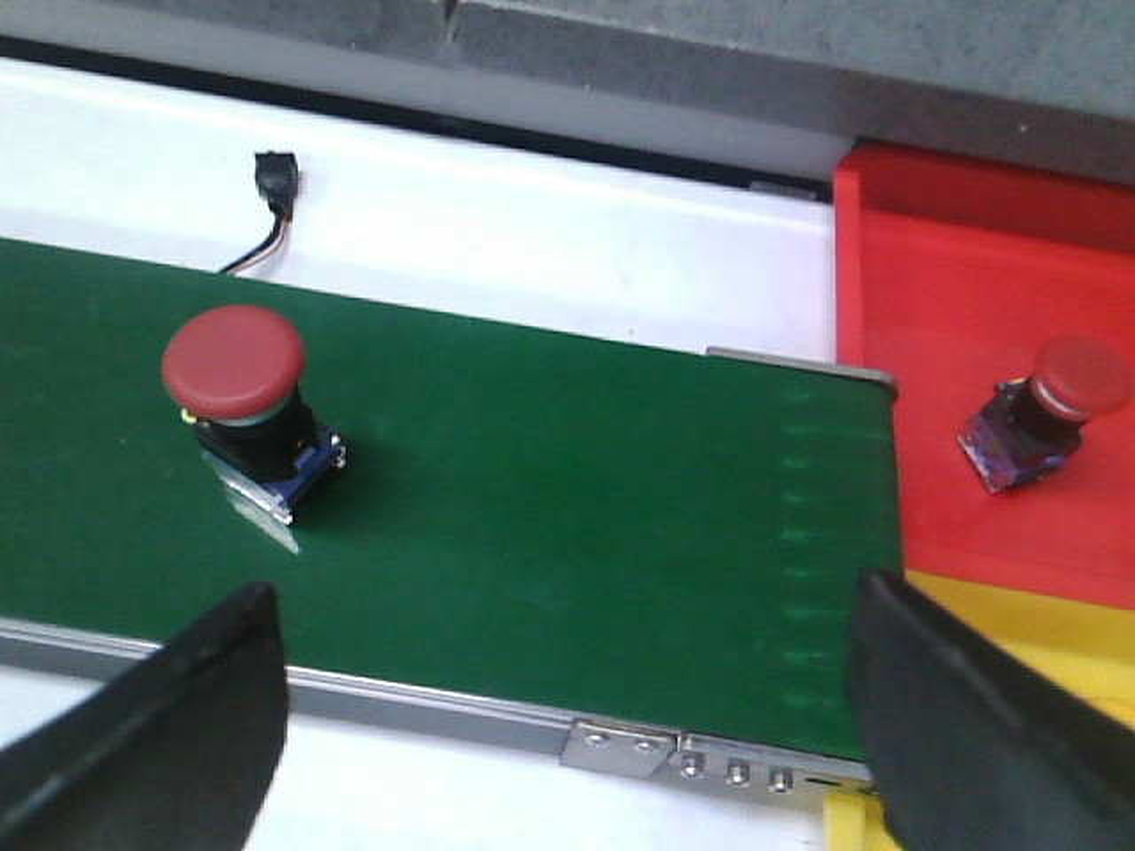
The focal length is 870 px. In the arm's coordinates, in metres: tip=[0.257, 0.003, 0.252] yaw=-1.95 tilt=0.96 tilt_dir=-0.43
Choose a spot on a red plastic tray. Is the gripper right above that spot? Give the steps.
Red plastic tray: at (970, 261)
Spot straight below the gripper: (548, 846)
Gap right in the picture ≈ 0.237 m
Gap up in the picture ≈ 0.300 m
Picture right, in the arm's axes = (cos(yaw), sin(yaw)) = (cos(-1.95), sin(-1.95)) = (-0.370, -0.929)
Picture up, in the arm's axes = (-sin(yaw), cos(yaw)) = (0.929, -0.370)
Move = gap right × picture right + gap up × picture up = 0.237 × (-0.370, -0.929) + 0.300 × (0.929, -0.370) = (0.191, -0.331) m
Target = tip + move = (0.257, 0.003) + (0.191, -0.331) = (0.448, -0.328) m
Distance to move = √(0.191² + (-0.331)²) = 0.382 m
Lined up (within 0.02 m)? 0.382 ≥ 0.02, so no
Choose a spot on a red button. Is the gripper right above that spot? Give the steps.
Red button: at (234, 359)
Spot straight below the gripper: (548, 846)
Gap right in the picture ≈ -0.091 m
Gap up in the picture ≈ 0.112 m
Picture right, in the arm's axes = (cos(yaw), sin(yaw)) = (cos(-1.95), sin(-1.95)) = (-0.370, -0.929)
Picture up, in the arm's axes = (-sin(yaw), cos(yaw)) = (0.929, -0.370)
Move = gap right × picture right + gap up × picture up = -0.091 × (-0.370, -0.929) + 0.112 × (0.929, -0.370) = (0.138, 0.043) m
Target = tip + move = (0.257, 0.003) + (0.138, 0.043) = (0.395, 0.046) m
Distance to move = √(0.138² + 0.043²) = 0.145 m
Lined up (within 0.02 m)? 0.145 ≥ 0.02, so no
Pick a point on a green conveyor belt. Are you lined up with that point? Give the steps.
Green conveyor belt: at (570, 522)
Spot straight below the gripper: (548, 846)
Gap right in the picture ≈ 0.007 m
Gap up in the picture ≈ 0.103 m
Picture right, in the arm's axes = (cos(yaw), sin(yaw)) = (cos(-1.95), sin(-1.95)) = (-0.370, -0.929)
Picture up, in the arm's axes = (-sin(yaw), cos(yaw)) = (0.929, -0.370)
Move = gap right × picture right + gap up × picture up = 0.007 × (-0.370, -0.929) + 0.103 × (0.929, -0.370) = (0.093, -0.045) m
Target = tip + move = (0.257, 0.003) + (0.093, -0.045) = (0.350, -0.042) m
Distance to move = √(0.093² + (-0.045)²) = 0.103 m
Lined up (within 0.02 m)? 0.103 ≥ 0.02, so no
